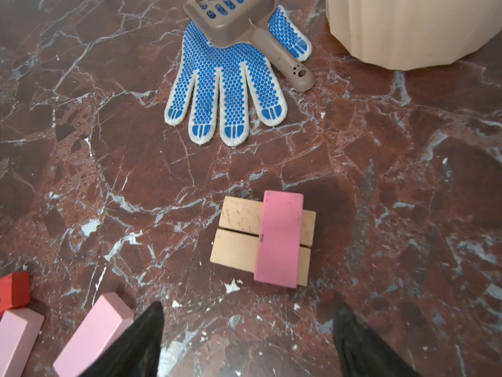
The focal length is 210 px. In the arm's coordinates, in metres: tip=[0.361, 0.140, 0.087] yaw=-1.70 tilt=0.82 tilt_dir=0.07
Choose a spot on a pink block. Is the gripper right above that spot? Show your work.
Pink block: at (280, 238)
Where the gripper would land: (264, 293)
Offset right in the picture ~ 0.017 m
Offset up in the picture ~ 0.035 m
Picture right, in the arm's axes = (cos(yaw), sin(yaw)) = (cos(-1.70), sin(-1.70)) = (-0.129, -0.992)
Picture up, in the arm's axes = (-sin(yaw), cos(yaw)) = (0.992, -0.129)
Move = offset right * picture right + offset up * picture up = 0.017 * (-0.129, -0.992) + 0.035 * (0.992, -0.129) = (0.033, -0.021) m
Goal = tip + move = (0.361, 0.140) + (0.033, -0.021) = (0.394, 0.119) m
Length of the move = sqrt(0.033**2 + (-0.021)**2) = 0.039 m
Lined up (within 0.02 m)? 0.039 >= 0.02, so no
